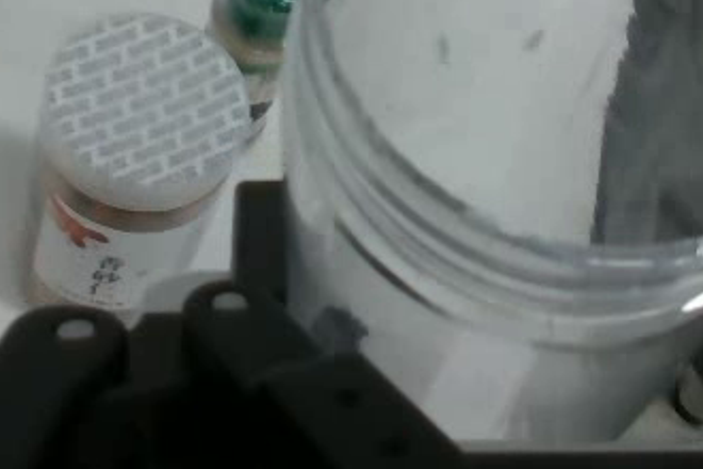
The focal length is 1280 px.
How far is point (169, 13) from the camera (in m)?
0.561
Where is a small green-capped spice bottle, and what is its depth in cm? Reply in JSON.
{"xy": [250, 11], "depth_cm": 45.4}
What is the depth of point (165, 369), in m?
0.143
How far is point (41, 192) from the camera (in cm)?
41.3
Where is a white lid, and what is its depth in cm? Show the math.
Location: (145, 99)
Edge pixels: (43, 111), (248, 111)
Size in pixels = 248 - 43 = 205 px
Physical size ≈ 6.2 cm
Distance from the camera = focal length · physical size / size in pixels = 1280 · 6.2 / 205 = 38.7 cm
